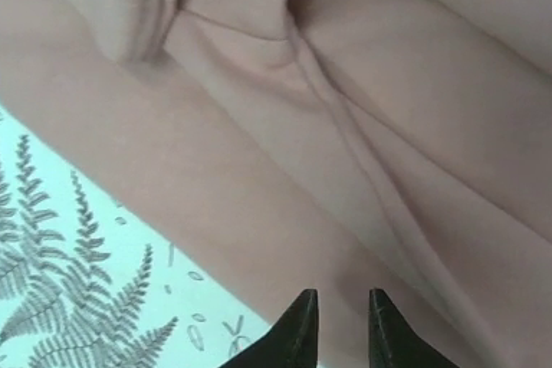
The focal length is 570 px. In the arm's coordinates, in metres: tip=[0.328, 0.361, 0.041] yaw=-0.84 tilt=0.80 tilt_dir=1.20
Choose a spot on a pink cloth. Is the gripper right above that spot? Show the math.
Pink cloth: pixel (508, 104)
Going straight down, the gripper lands at: (371, 282)
Error right in the picture ≈ 0.037 m
Error up in the picture ≈ 0.052 m
Picture right, in the arm's axes = (cos(yaw), sin(yaw)) = (cos(-0.84), sin(-0.84)) = (0.667, -0.745)
Picture up, in the arm's axes = (-sin(yaw), cos(yaw)) = (0.745, 0.667)
Move = error right × picture right + error up × picture up = 0.037 × (0.667, -0.745) + 0.052 × (0.745, 0.667) = (0.063, 0.007) m
Target = tip + move = (0.328, 0.361) + (0.063, 0.007) = (0.391, 0.368) m
Distance to move = √(0.063² + 0.007²) = 0.063 m
Lined up (within 0.02 m)? 0.063 ≥ 0.02, so no
